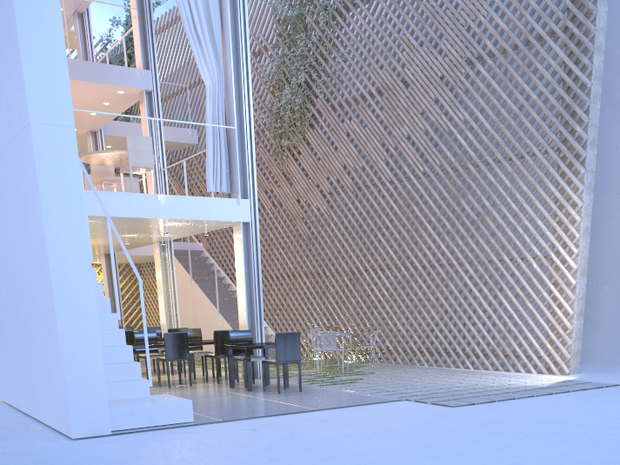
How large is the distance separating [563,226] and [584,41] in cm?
120

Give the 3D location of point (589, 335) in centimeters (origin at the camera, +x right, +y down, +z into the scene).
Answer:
(258, 89, 674)

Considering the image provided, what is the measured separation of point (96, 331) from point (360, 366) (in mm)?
3764

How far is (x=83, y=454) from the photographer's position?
309cm

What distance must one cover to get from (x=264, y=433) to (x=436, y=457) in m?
1.02

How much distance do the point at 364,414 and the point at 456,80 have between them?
3.67 meters

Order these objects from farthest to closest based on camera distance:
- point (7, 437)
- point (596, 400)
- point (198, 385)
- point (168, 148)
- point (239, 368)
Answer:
point (168, 148) → point (239, 368) → point (198, 385) → point (596, 400) → point (7, 437)

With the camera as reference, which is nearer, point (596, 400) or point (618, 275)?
point (596, 400)

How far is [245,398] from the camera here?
4.79 metres

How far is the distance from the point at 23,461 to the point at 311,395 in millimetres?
2230

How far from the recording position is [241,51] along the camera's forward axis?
20.7ft

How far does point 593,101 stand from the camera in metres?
5.95

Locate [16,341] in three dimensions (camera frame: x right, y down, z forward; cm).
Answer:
(-174, 61, 439)

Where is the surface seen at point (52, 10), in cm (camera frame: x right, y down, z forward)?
(-109, -86, 367)

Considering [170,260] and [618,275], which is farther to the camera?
[170,260]

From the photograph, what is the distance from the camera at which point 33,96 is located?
358cm

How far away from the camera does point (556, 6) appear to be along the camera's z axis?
6.17 meters

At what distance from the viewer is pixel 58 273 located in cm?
352

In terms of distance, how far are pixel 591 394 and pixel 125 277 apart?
9073 mm

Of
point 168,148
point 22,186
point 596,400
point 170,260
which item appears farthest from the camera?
point 168,148

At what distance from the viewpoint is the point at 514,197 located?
7.71m

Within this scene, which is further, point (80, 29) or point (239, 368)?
point (80, 29)

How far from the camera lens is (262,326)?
20.2 ft
